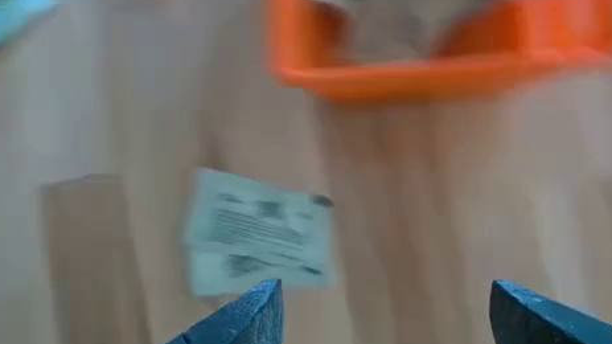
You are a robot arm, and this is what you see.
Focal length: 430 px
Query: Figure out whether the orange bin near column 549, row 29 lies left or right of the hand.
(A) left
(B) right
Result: B
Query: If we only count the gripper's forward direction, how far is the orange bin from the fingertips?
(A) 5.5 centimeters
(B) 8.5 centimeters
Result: B
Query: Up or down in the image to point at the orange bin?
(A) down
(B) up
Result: B
